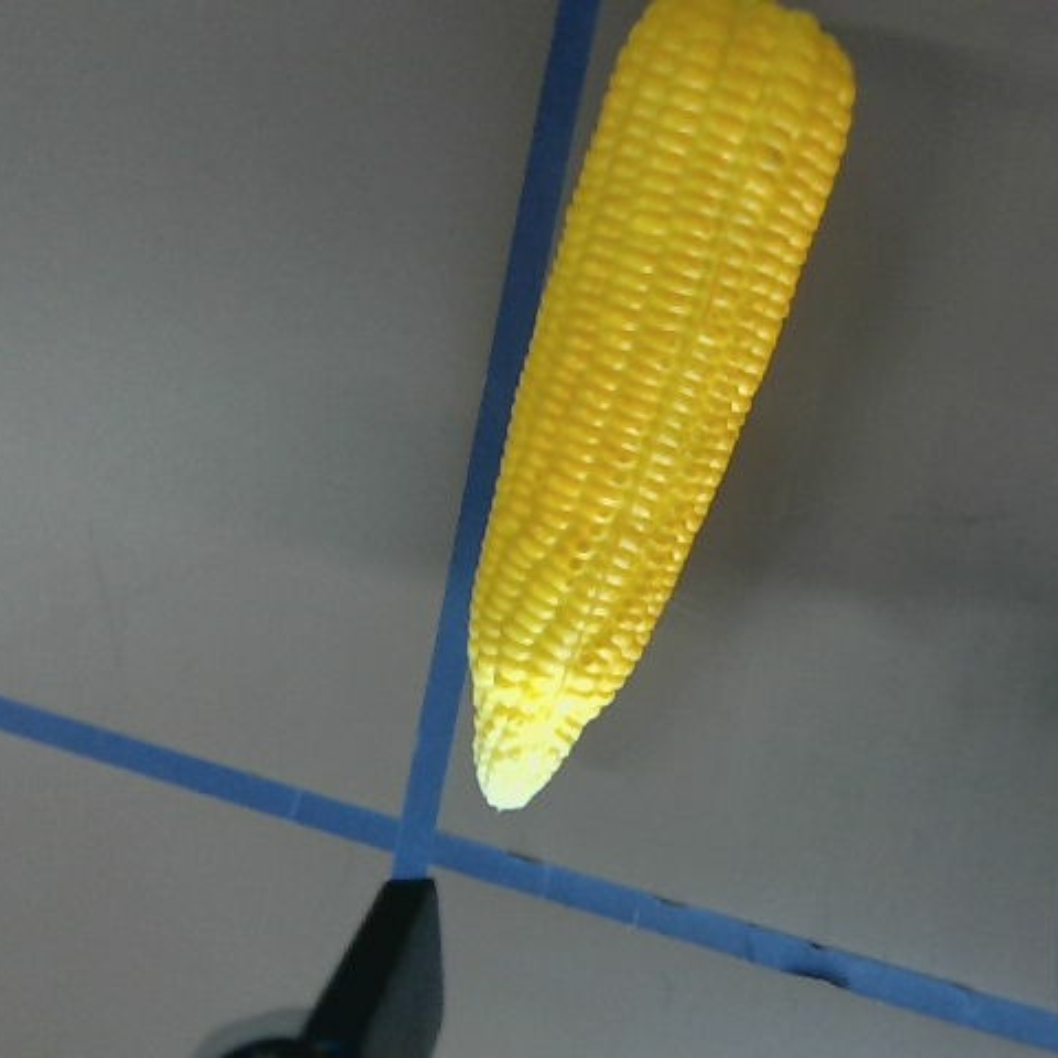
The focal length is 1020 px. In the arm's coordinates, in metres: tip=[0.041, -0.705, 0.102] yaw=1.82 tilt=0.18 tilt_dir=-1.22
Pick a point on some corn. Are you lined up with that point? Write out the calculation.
Corn: pixel (713, 159)
Where the gripper would land: (782, 713)
Gap right in the picture ≈ -0.011 m
Gap up in the picture ≈ 0.126 m
Picture right, in the arm's axes = (cos(yaw), sin(yaw)) = (cos(1.82), sin(1.82)) = (-0.247, 0.969)
Picture up, in the arm's axes = (-sin(yaw), cos(yaw)) = (-0.969, -0.247)
Move = gap right × picture right + gap up × picture up = -0.011 × (-0.247, 0.969) + 0.126 × (-0.969, -0.247) = (-0.119, -0.042) m
New position = tip + move = (0.041, -0.705) + (-0.119, -0.042) = (-0.078, -0.747) m
Length of the move = √((-0.119)² + (-0.042)²) = 0.126 m
Lined up (within 0.02 m)? 0.126 ≥ 0.02, so no
